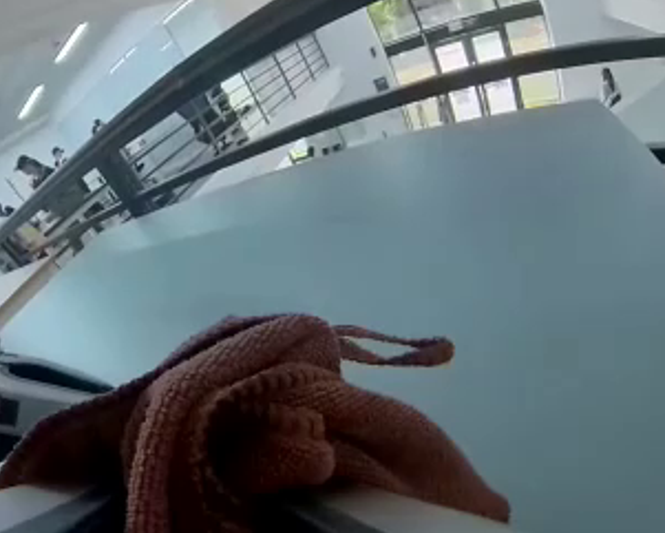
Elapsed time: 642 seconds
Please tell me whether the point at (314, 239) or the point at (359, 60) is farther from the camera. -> point at (359, 60)
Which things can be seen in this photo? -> Brown cloth, pale surface, dark railings, glass doors, people, ceiling lights
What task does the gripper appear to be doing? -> It seems to be holding or handling a cloth above a pale surface.
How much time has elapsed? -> The elapsed time is 642 seconds.
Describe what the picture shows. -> A crumpled reddish-brown cloth is at the gripper in front of a pale surface, with dark railings, people and glass doors in a bright room behind.
